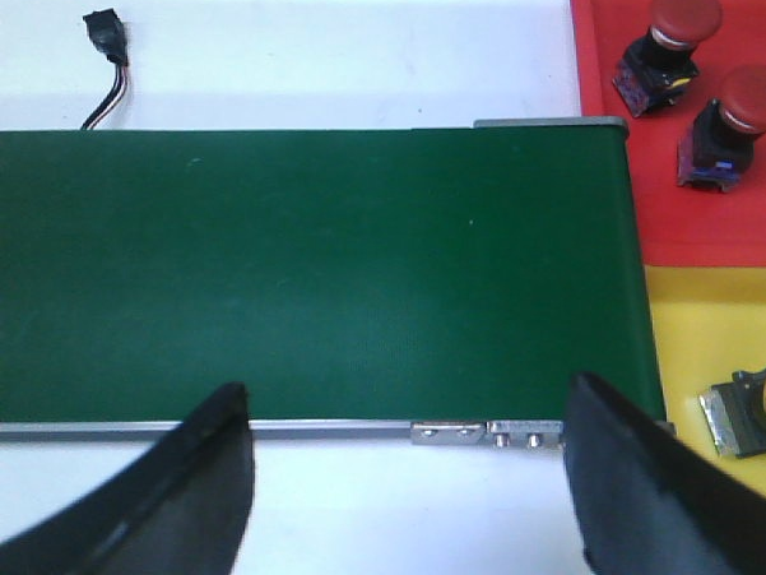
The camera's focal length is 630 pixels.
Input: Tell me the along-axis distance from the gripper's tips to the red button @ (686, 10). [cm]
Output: approx. 26.3 cm
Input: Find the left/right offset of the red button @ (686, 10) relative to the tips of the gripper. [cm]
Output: right: 14.5 cm
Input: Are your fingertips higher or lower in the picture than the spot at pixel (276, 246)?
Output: lower
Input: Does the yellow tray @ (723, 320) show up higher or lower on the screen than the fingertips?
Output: higher
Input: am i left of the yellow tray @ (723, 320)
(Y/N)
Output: Y
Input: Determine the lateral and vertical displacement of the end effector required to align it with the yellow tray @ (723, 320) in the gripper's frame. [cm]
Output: right: 17.3 cm and down: 8.6 cm
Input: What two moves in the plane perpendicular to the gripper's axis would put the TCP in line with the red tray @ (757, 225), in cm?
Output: right: 20.2 cm and down: 4.3 cm
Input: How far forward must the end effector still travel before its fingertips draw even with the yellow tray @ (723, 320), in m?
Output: approx. 0.219 m
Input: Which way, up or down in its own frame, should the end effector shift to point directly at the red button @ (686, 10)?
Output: up
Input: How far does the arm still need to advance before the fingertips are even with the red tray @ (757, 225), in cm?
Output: approx. 25.7 cm
